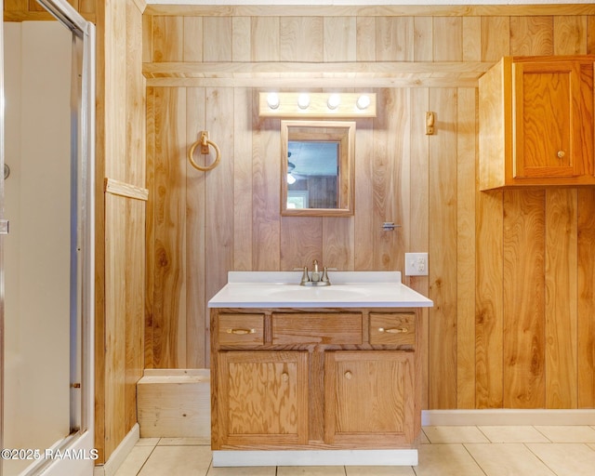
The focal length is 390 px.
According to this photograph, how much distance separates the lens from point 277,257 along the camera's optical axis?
2098 millimetres

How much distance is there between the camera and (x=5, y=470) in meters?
1.45

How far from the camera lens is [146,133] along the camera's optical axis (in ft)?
6.84

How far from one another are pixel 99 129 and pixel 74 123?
3.6 inches

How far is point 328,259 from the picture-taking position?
2094mm

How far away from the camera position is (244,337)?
1620 mm

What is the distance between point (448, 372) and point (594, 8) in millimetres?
2083

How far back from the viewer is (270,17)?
2.06 metres

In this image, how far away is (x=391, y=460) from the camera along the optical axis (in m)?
1.69

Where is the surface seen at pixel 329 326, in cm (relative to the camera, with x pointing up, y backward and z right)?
(-38, -163, 14)

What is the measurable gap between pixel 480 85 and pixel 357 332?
147cm

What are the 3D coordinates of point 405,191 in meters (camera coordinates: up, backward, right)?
(0.25, -2.09, 0.59)

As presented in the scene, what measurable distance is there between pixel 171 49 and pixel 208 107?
36 cm

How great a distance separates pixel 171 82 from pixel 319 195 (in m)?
1.01

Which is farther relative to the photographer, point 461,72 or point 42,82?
point 461,72

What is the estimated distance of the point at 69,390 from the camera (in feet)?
5.14

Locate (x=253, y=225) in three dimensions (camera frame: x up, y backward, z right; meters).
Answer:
(0.07, -2.10, -0.24)

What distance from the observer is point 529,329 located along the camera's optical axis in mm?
2068

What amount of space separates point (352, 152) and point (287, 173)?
14.4 inches

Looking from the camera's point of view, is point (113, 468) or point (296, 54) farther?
point (296, 54)
